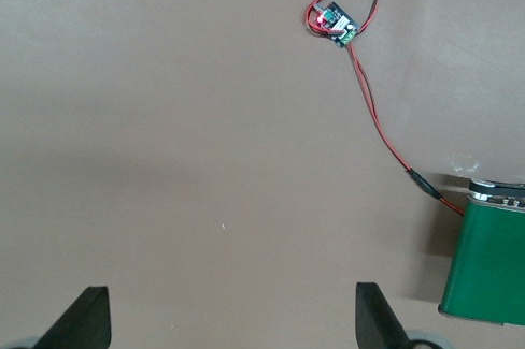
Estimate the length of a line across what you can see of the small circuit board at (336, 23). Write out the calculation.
Real size ≈ 5.1 cm
Edge pixels: (323, 10), (352, 39)
Size in the image = √((352 - 323)² + (39 - 10)²) = 41 px
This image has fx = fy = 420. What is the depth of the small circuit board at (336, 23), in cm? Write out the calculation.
Depth = focal length · real size / size in the image = 420 · 5.1 / 41 = 52.2 cm
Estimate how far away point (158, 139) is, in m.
0.555
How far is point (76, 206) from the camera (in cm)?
56.8
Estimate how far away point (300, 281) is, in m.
0.591
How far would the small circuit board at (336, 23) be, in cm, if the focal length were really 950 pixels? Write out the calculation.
Depth = focal length · real size / size in the image = 950 · 5.1 / 41 = 118.2 cm
